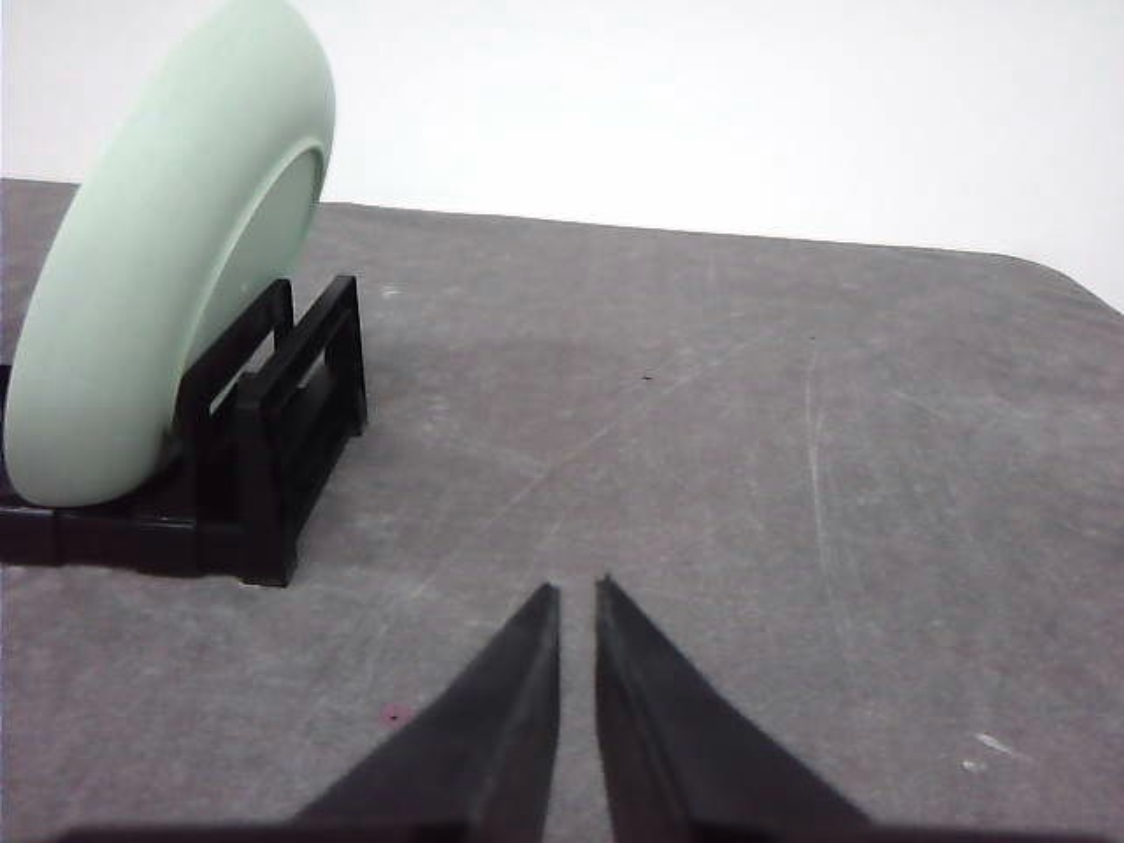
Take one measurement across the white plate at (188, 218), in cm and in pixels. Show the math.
Actual span ≈ 17.4 cm
Opposite edges: (15, 487), (312, 33)
Apparent span = √((312 - 15)² + (487 - 33)²) = 543 px
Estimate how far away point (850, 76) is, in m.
0.651
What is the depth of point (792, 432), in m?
0.422
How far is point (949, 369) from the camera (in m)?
0.506
